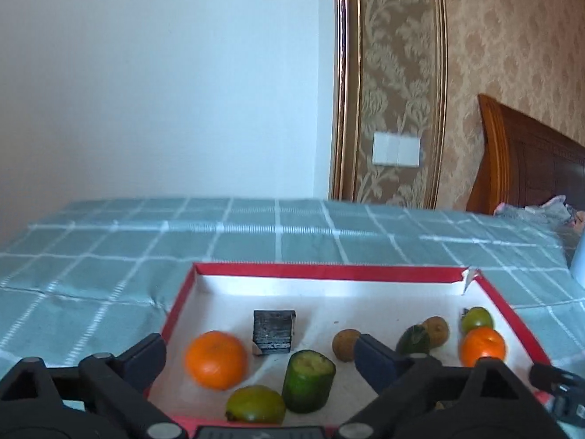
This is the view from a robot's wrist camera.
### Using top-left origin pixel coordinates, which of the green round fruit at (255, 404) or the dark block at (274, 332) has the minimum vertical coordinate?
The dark block.

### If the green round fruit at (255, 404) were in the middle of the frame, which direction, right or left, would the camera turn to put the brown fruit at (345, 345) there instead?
Right.

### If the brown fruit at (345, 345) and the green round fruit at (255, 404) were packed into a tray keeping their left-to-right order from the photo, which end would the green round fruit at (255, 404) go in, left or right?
Left.

